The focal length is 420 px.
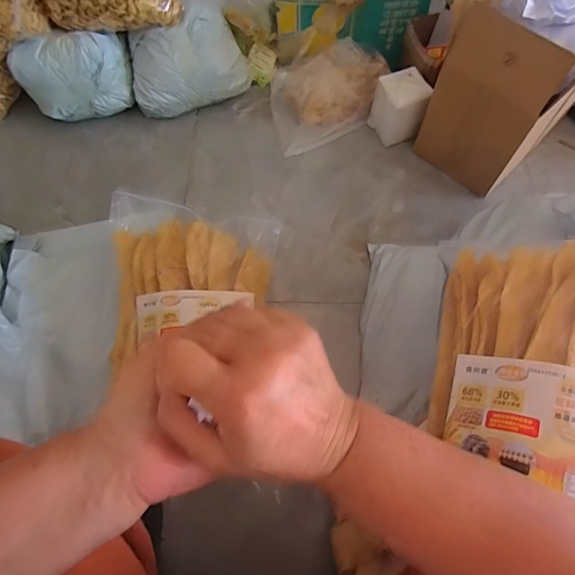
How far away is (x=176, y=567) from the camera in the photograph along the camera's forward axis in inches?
27.07

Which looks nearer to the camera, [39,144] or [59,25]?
[59,25]

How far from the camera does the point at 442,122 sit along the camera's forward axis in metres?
0.855

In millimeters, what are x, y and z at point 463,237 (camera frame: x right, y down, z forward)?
(325, -93, 761)

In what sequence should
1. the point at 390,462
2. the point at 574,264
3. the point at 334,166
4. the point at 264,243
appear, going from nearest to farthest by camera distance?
the point at 390,462 < the point at 574,264 < the point at 264,243 < the point at 334,166

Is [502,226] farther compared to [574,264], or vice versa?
[502,226]

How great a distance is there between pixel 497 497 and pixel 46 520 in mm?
236

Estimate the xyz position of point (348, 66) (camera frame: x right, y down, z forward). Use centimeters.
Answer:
(14.2, -51.1, 96.5)

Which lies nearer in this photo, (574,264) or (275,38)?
(574,264)

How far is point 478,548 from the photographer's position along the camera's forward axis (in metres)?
0.214

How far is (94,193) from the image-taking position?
95.6 cm

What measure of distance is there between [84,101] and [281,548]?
977 millimetres

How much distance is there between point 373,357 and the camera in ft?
2.452

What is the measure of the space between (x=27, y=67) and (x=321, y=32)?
629 millimetres

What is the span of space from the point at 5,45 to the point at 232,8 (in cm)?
47.2

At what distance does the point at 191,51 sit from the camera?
91.6 centimetres

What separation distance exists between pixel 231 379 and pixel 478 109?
792 mm

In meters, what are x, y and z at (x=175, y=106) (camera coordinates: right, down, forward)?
(-0.255, -0.415, 0.976)

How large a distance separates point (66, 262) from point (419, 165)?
2.586 ft

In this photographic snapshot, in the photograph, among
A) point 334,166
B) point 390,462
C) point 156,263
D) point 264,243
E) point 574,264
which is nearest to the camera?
point 390,462

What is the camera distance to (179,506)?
721mm

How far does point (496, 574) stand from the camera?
0.210 m

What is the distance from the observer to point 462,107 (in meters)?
0.800
